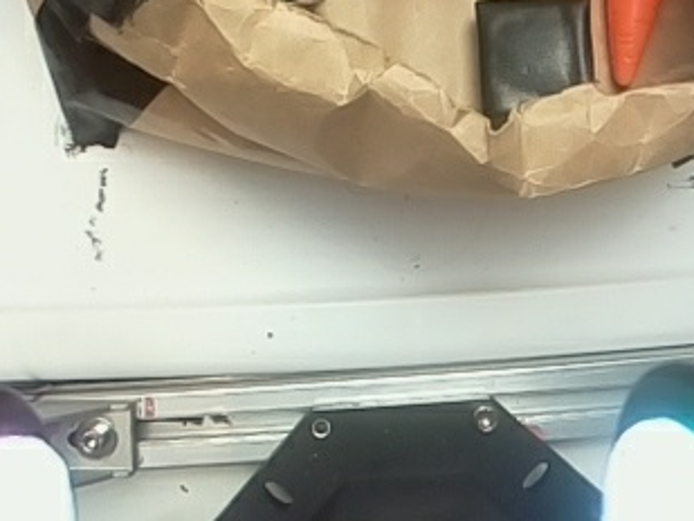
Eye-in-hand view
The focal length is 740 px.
### What's the depth of the white table at (394, 275) in this frame, in centimetres?
Roughly 32.0 cm from the viewpoint.

### Would you say the spot at (466, 209) or the spot at (340, 77) is farther from the camera?
The more distant is the spot at (466, 209).

### Is the spot at (196, 234) at less than 54 cm from the camera?
Yes.

### What's the camera's distance to the spot at (23, 149), in centimetres?
Somewhere near 31.7 cm.

